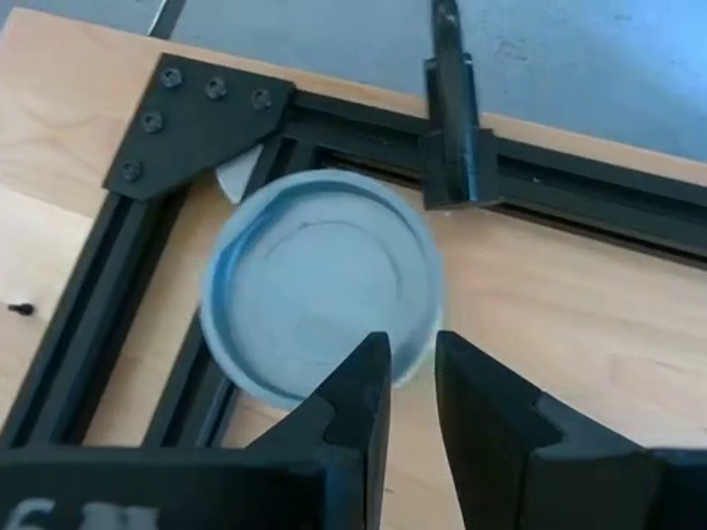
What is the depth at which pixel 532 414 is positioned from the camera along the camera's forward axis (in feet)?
0.22

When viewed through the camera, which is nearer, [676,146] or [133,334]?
[133,334]

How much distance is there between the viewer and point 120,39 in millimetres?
229

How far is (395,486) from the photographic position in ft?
0.53

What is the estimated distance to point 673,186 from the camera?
15.0cm

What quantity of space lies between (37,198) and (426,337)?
19.4 centimetres

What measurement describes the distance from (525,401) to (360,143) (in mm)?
126

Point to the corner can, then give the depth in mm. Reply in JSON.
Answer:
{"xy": [315, 280], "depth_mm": 132}

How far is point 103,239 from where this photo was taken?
18.8cm

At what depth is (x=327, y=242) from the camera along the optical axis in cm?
13.4

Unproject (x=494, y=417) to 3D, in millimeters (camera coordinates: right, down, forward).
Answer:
(20, 22, 67)

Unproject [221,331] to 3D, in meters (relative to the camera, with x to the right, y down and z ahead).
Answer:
(-0.035, 0.018, 0.128)

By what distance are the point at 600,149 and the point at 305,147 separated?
107 millimetres

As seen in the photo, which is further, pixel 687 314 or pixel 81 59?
pixel 81 59

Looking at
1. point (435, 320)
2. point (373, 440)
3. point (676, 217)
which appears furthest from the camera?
point (676, 217)

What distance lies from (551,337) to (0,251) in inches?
9.23

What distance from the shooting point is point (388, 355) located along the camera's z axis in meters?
0.09

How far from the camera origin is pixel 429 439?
0.16 metres
